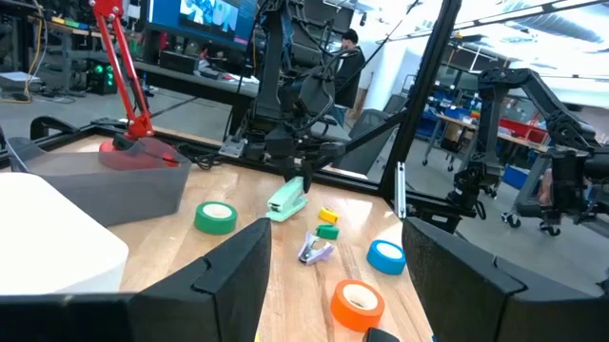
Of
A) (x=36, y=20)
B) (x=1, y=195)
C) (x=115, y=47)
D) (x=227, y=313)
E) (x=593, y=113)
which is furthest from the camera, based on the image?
(x=593, y=113)

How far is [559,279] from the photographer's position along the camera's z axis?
2.586 meters

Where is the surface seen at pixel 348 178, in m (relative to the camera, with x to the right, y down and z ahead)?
(0.113, 0.010, 0.836)

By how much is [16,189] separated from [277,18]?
59.8 cm

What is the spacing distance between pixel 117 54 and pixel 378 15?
4.868 meters

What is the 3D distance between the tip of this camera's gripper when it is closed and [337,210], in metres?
0.557

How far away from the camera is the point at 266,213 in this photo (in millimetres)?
548

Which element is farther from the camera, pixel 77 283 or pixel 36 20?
pixel 36 20

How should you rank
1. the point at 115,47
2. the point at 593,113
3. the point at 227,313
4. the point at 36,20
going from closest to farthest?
the point at 227,313 < the point at 115,47 < the point at 36,20 < the point at 593,113

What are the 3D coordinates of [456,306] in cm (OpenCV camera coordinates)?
(3.6, 3.2, 7.4)

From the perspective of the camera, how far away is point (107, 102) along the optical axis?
4.213 meters

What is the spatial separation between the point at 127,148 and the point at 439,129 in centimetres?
519.8

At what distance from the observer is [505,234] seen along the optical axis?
3.305 m

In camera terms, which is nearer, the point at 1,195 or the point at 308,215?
the point at 1,195

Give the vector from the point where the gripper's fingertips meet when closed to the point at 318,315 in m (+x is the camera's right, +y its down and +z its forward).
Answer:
(0.003, 0.145, 0.246)

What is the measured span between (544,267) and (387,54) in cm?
334.3

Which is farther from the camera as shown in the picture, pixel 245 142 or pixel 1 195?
pixel 245 142

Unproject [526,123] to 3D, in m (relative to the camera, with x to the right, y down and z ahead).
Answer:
(2.635, -0.607, 3.660)

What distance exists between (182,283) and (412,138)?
769 mm

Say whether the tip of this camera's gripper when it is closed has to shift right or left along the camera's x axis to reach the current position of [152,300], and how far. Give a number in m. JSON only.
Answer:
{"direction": "left", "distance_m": 0.030}

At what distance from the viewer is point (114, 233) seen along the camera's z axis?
0.398 meters

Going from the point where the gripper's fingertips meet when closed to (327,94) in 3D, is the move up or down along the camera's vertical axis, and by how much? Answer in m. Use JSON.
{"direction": "up", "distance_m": 0.151}

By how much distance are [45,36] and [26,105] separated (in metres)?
1.065

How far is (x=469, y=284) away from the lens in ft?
0.225

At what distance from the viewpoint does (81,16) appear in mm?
4076

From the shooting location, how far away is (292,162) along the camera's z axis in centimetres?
60.4

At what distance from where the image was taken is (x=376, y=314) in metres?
0.348
